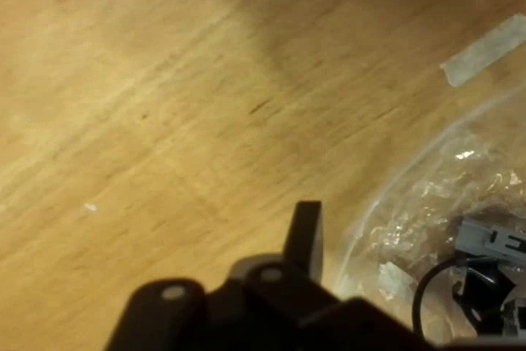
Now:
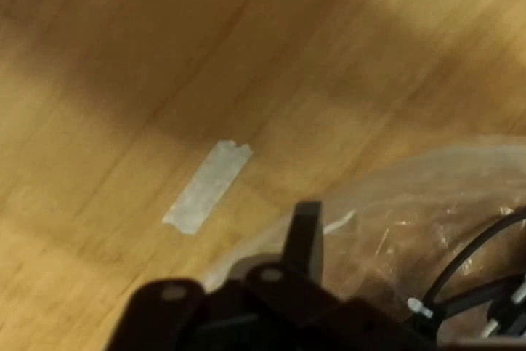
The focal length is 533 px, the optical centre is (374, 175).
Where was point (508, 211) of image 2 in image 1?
out of view
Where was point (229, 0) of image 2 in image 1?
out of view
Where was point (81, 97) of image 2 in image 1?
out of view
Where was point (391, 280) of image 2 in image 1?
out of view
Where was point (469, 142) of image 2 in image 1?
out of view
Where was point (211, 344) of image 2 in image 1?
on the gripper
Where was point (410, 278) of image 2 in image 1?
out of view
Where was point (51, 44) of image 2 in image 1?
out of view
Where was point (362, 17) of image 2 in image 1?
out of view
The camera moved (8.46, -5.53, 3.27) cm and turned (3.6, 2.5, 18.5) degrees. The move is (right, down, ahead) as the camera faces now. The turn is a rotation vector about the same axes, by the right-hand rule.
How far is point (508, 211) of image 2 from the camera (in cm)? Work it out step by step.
Match in image 1: out of view, so can't triangulate
Depth ≈ 24.8 cm
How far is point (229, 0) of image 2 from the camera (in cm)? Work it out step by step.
Match in image 1: out of view, so can't triangulate
Depth ≈ 17.8 cm
